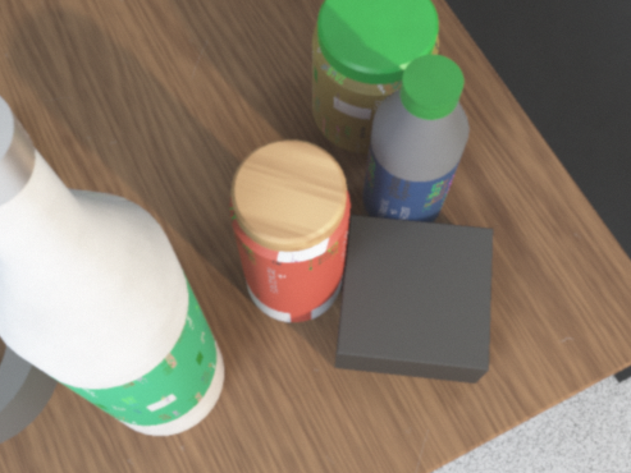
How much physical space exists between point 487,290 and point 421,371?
0.06 m

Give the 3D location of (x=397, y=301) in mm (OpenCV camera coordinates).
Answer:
(48, 38, 454)

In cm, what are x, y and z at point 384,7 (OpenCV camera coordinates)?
(4.1, -13.6, 46.2)

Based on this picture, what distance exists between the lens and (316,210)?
37.1 cm

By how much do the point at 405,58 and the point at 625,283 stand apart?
0.676ft

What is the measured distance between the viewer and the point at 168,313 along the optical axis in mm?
305

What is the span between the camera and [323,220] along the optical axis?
36.9cm

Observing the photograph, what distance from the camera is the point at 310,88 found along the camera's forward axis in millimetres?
556

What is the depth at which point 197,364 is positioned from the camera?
38.6cm

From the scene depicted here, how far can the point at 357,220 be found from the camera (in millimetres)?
473

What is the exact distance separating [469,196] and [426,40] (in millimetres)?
119

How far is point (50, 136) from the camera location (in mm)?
541

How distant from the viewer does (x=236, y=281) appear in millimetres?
501

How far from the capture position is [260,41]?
0.57 m

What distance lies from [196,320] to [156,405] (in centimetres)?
5.4

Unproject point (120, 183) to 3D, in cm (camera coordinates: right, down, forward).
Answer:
(-13.4, -3.7, 52.7)
